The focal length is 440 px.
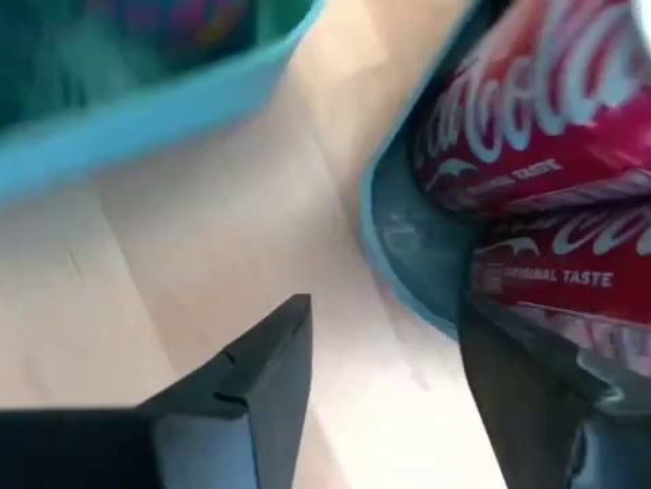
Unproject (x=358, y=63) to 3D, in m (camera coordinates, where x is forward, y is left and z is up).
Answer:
(0.204, -0.016, 0.084)

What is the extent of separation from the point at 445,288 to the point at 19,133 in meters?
0.193

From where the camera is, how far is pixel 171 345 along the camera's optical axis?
19.0 cm

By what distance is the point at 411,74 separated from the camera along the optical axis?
0.205m

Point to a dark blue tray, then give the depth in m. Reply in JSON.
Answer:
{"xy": [392, 258], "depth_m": 0.200}

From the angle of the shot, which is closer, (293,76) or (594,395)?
(594,395)

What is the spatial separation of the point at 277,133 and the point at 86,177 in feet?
0.271

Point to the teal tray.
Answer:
[121,106]

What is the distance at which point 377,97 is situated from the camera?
0.668 ft

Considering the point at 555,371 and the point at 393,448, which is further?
the point at 393,448

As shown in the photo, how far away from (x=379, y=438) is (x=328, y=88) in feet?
0.519

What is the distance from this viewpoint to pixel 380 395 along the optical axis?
0.197 meters

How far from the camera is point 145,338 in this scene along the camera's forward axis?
0.189 metres

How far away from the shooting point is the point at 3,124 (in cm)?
18.6

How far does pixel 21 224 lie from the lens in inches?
7.38

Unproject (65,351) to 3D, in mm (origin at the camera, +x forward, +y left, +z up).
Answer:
(186, 107, -44)

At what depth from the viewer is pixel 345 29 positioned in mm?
204

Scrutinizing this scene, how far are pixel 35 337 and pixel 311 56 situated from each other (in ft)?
0.549
